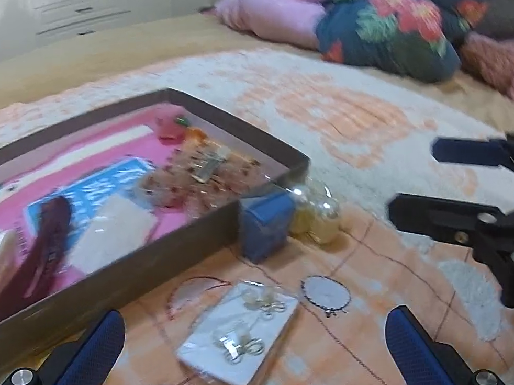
Tell me the width of the small blue box seen at (266, 216) in the real world. Tell me briefly.
I'd say 3 centimeters.
What's the depth to the small blue box seen at (266, 216)? Tell me briefly.
Approximately 19 centimeters.
